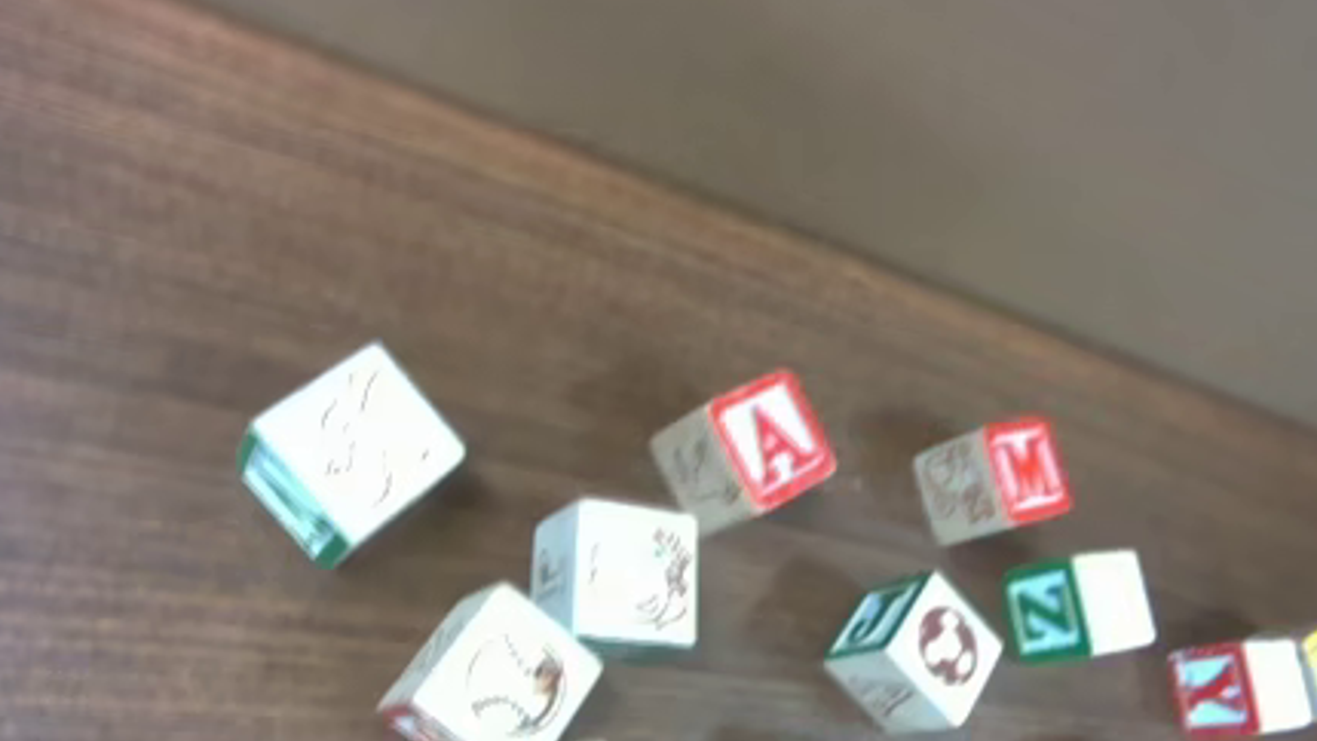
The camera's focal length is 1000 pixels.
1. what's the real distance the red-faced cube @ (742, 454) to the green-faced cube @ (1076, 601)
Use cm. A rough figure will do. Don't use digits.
twelve centimetres
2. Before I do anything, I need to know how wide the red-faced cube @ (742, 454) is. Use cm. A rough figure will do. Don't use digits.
four centimetres
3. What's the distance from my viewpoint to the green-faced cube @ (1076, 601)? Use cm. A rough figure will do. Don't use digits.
twenty-nine centimetres
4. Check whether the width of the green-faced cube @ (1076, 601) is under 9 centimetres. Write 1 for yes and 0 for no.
1
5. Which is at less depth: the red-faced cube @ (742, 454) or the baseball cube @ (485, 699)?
the baseball cube
